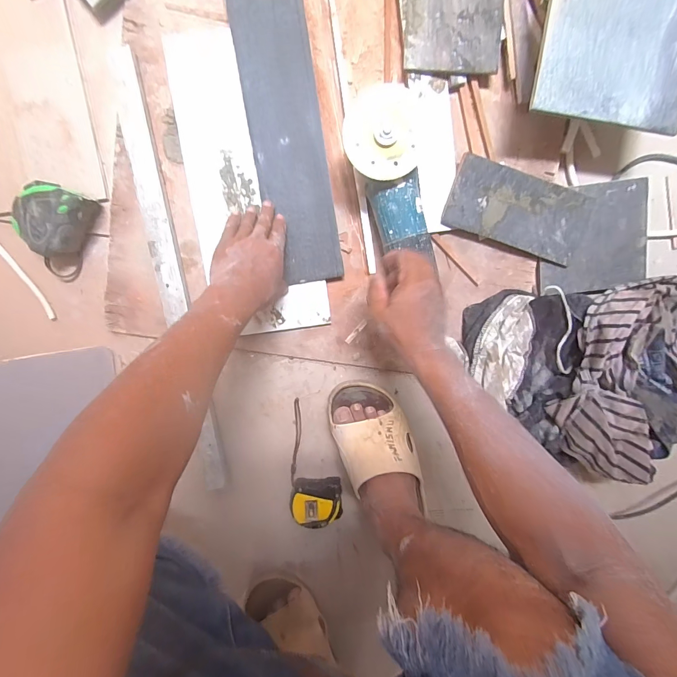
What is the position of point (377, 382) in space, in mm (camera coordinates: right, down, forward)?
(58, 68, 538)

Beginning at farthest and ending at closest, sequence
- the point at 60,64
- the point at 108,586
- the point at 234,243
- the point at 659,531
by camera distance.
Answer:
the point at 659,531 → the point at 60,64 → the point at 234,243 → the point at 108,586

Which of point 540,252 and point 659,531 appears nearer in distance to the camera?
point 540,252

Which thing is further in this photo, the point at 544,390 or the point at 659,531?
the point at 659,531

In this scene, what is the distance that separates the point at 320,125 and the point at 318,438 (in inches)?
17.66

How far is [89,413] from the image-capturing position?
22.0 cm

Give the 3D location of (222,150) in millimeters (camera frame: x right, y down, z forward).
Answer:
(-158, -253, 479)

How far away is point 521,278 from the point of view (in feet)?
1.77

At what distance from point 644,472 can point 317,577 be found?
0.50m

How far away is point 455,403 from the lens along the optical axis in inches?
13.85

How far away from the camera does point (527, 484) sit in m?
0.31

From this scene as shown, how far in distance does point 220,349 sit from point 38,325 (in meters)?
0.36

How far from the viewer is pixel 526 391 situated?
52.5cm

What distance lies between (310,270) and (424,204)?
0.18 m

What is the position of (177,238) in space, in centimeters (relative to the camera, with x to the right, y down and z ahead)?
(-22.9, -14.0, 49.6)

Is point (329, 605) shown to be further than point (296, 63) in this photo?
Yes

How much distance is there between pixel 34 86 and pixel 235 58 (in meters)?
0.27

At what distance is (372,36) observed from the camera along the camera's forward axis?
484 mm

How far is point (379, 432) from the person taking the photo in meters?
0.50

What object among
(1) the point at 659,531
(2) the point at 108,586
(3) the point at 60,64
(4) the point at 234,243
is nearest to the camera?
(2) the point at 108,586

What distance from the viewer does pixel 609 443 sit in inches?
19.67

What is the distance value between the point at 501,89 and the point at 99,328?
0.66 m

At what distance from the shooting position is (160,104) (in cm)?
47.7
